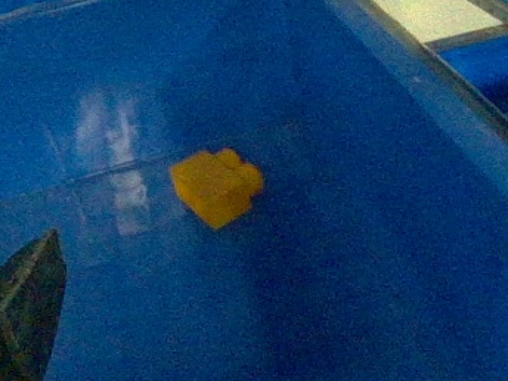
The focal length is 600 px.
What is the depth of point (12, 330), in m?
0.08
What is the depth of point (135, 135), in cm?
54.9
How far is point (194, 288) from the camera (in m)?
0.44
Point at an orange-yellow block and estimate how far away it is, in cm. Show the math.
Position in the image: (216, 183)
Edges: (192, 156), (247, 211)
Span in the image = √((247 − 192)² + (211 − 156)²) = 78 px
True span ≈ 6.7 cm
Distance = focal length × true span ÷ span in the image = 600 × 6.7 ÷ 78 = 51.5 cm
